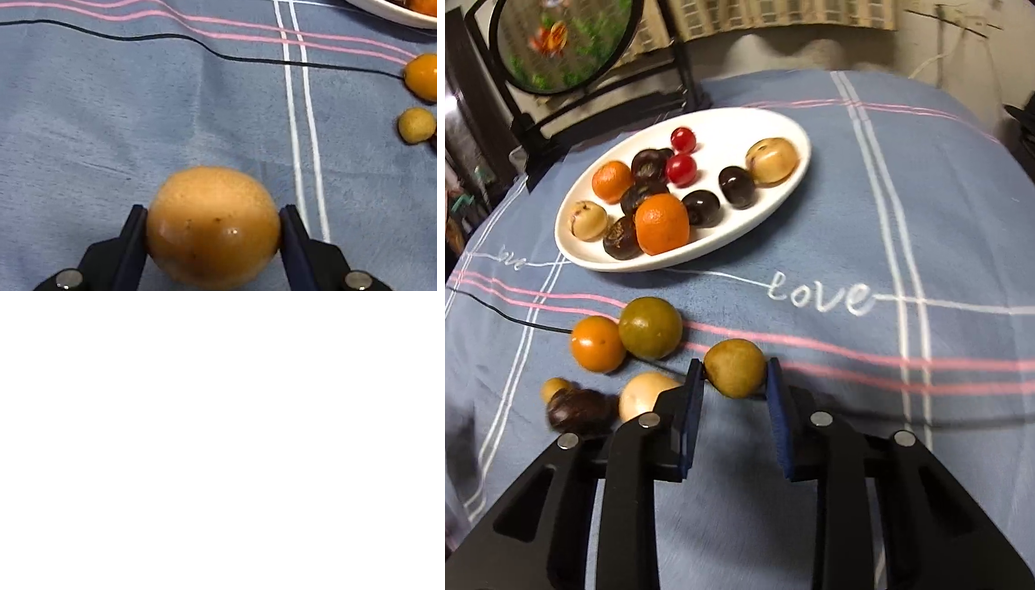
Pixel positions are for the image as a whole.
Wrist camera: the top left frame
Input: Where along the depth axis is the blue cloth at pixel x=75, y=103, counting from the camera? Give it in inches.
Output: 8.3
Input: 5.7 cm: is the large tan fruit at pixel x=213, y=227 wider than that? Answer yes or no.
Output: no
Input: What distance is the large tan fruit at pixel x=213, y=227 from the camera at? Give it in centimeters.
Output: 10.4
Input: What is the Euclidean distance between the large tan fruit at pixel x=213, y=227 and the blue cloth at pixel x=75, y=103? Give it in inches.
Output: 5.7
